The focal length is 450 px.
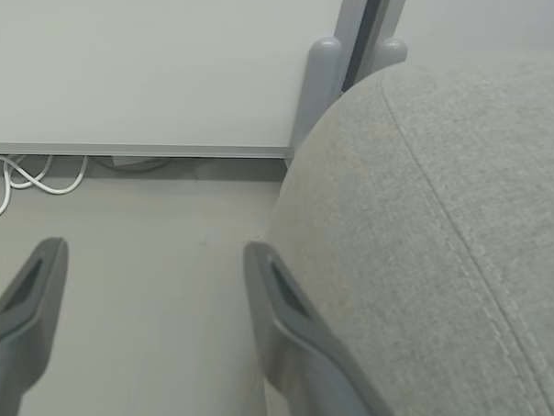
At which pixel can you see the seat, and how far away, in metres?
[538, 271], 0.173 metres

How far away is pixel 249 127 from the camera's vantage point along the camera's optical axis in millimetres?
657

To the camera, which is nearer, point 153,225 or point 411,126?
point 411,126

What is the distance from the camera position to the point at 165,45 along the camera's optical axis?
55.3 cm

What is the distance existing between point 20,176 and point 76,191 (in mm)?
100

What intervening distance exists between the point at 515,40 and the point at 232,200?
0.409 meters

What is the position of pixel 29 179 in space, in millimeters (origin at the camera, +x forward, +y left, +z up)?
(645, 388, 48)

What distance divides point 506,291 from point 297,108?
0.511m

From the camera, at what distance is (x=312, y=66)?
60.8 cm

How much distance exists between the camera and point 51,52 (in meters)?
0.528

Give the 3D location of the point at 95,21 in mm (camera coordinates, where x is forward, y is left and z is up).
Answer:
(517, 217, 229)

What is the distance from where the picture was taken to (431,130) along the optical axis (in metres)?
0.248

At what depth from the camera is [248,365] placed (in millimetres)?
499

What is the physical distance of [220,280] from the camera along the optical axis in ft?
1.905

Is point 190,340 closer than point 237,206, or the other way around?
point 190,340

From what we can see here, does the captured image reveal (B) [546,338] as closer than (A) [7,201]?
Yes

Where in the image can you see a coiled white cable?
(16, 180)

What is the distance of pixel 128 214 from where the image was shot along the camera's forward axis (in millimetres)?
641

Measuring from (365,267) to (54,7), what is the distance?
1.597 feet
